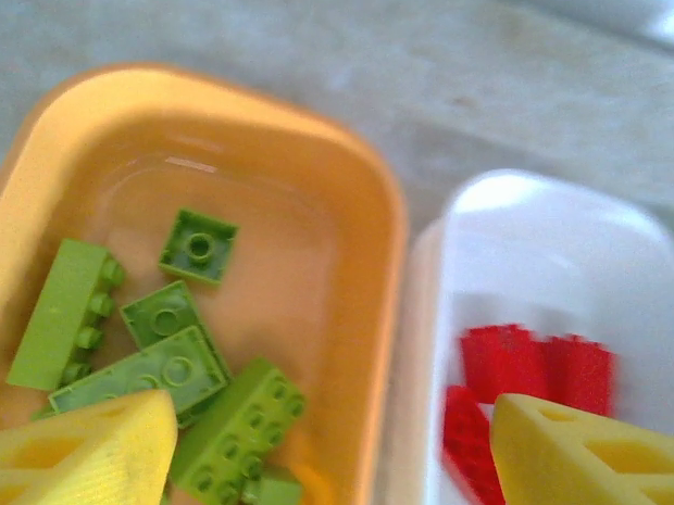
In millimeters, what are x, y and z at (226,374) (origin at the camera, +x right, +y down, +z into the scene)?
(-54, 59, 207)

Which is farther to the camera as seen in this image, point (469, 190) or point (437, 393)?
point (469, 190)

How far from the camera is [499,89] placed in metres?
0.333

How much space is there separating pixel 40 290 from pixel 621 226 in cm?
31.3

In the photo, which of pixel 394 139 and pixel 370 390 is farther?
pixel 394 139

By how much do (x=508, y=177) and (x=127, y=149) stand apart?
19.9 centimetres

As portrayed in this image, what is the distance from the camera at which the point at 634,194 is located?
34.6cm

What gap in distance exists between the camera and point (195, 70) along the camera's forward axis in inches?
10.31

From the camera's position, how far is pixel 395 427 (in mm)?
229

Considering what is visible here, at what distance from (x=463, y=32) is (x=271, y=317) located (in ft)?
0.884

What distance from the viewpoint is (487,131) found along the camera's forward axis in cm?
31.7

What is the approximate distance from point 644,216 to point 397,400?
178 millimetres

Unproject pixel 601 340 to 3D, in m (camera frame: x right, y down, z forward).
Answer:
(0.174, 0.058, 0.281)

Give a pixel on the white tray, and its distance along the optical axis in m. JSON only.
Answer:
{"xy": [478, 212], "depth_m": 0.257}

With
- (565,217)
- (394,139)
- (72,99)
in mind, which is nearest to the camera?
(72,99)

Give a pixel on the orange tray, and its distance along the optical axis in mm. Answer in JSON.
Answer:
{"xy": [370, 212], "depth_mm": 220}

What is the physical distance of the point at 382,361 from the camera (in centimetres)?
18.1

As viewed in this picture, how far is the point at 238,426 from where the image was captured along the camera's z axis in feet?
0.619

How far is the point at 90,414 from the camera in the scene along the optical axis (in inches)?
3.03
